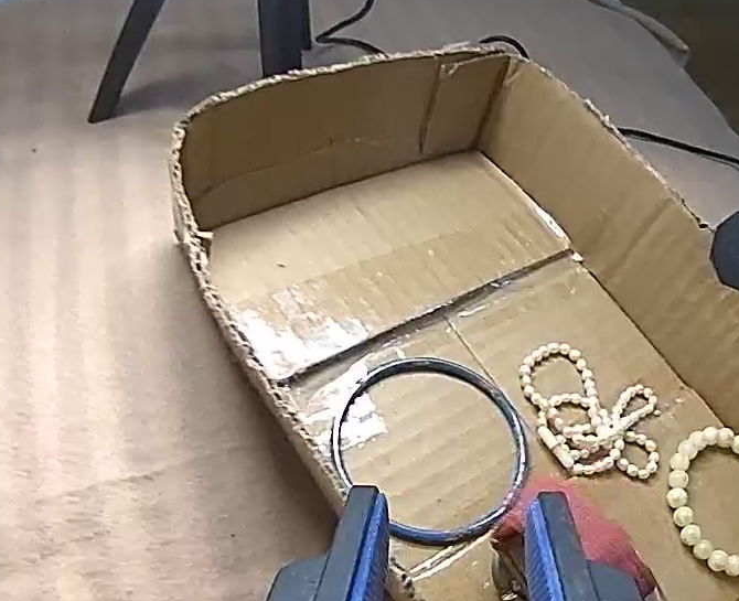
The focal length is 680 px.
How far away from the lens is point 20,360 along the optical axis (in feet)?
0.762

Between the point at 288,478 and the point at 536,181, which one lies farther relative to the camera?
the point at 536,181

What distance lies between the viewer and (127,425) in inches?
8.86

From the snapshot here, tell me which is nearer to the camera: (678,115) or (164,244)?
(164,244)

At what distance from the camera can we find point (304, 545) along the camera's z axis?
209 mm

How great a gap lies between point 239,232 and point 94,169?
0.085 m

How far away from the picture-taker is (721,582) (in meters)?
0.211

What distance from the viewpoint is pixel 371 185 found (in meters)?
0.307

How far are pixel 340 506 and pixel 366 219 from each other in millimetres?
155

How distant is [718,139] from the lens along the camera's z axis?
15.97 inches

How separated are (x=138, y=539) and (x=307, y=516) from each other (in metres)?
0.057

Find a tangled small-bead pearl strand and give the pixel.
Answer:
(589,415)

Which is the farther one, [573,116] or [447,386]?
[573,116]

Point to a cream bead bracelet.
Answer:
[729, 503]

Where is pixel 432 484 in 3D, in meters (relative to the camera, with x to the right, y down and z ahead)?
(0.021, 0.062, 0.225)

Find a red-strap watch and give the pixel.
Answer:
(595,542)

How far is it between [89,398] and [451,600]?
0.142 m

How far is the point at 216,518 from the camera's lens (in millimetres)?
211

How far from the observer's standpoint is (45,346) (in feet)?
0.779

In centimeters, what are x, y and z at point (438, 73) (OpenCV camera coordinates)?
(2.8, -10.0, 28.7)

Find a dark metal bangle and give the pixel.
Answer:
(429,453)
